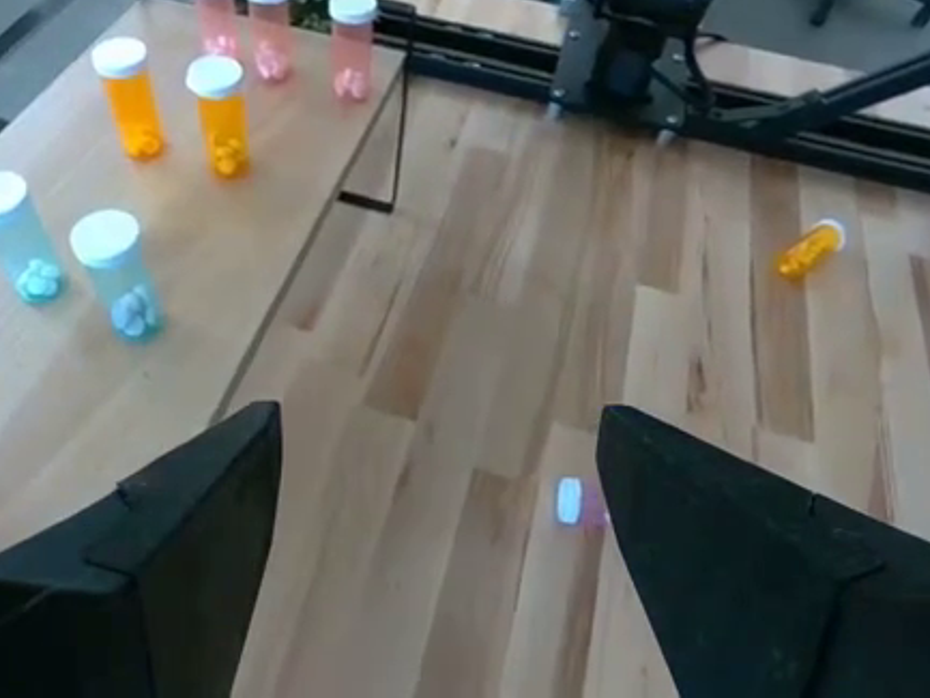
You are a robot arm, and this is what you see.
The gripper needs to line up with the pink medicine bottle located at column 351, row 1; what side-to-side move does that take?
(A) 3 cm right (B) 3 cm left
B
Distance the end effector must still advance to come level with the pink medicine bottle located at column 351, row 1?
(A) 33 cm (B) 65 cm
A
How much higher or lower than the tool line is the pink medicine bottle located at column 351, row 1, as seen by the wrist camera?
(A) 9 cm down (B) 9 cm up
B
